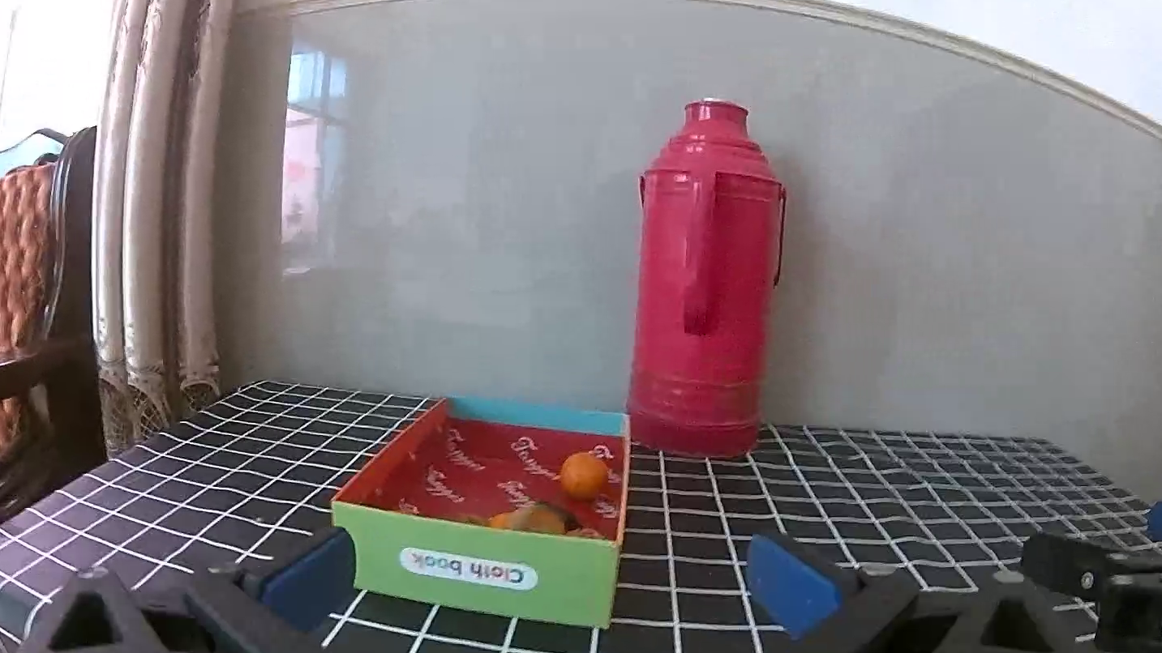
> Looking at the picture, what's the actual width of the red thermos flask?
141 mm.
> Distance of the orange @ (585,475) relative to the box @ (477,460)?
119 mm.
